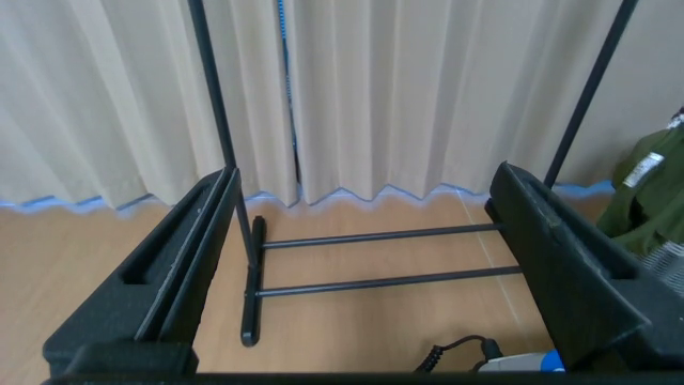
> Guess how far point (71, 62) is from the lens.
About 89.5 centimetres.
> Distance of point (415, 194) relative to point (432, 235)?
Somewhere around 15.8 centimetres.
> Is point (415, 194) at less than 200 centimetres from the camera? (Y/N)
Y
> How far back from the lens is point (383, 141)?
Its depth is about 106.6 centimetres.
> distance from point (383, 141) to point (71, 274)?
Somewhere around 97.9 centimetres.
